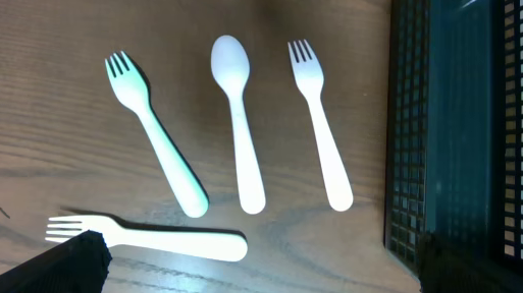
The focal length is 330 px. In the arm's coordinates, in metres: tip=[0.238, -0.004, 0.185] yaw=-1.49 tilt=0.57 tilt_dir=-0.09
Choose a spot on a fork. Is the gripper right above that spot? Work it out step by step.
Fork: pixel (307, 69)
Going straight down, the gripper lands at: (232, 194)
Offset right in the picture: about 0.065 m
Offset up in the picture: about 0.112 m
Picture right, in the arm's axes = (cos(yaw), sin(yaw)) = (cos(-1.49), sin(-1.49)) = (0.081, -0.997)
Picture up, in the arm's axes = (-sin(yaw), cos(yaw)) = (0.997, 0.081)
Move = offset right * picture right + offset up * picture up = 0.065 * (0.081, -0.997) + 0.112 * (0.997, 0.081) = (0.117, -0.056) m
Goal = tip + move = (0.238, -0.004) + (0.117, -0.056) = (0.355, -0.060) m
Length of the move = sqrt(0.117^2 + (-0.056)^2) = 0.130 m
Lined up (within 0.02 m)? 0.130 >= 0.02, so no
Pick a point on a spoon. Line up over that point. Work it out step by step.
Spoon: pixel (229, 61)
Going straight down, the gripper lands at: (232, 194)
Offset right in the picture: about -0.005 m
Offset up in the picture: about 0.117 m
Picture right, in the arm's axes = (cos(yaw), sin(yaw)) = (cos(-1.49), sin(-1.49)) = (0.081, -0.997)
Picture up, in the arm's axes = (-sin(yaw), cos(yaw)) = (0.997, 0.081)
Move = offset right * picture right + offset up * picture up = -0.005 * (0.081, -0.997) + 0.117 * (0.997, 0.081) = (0.116, 0.014) m
Goal = tip + move = (0.238, -0.004) + (0.116, 0.014) = (0.354, 0.010) m
Length of the move = sqrt(0.116^2 + 0.014^2) = 0.117 m
Lined up before the move (within 0.02 m)? 0.117 >= 0.02, so no
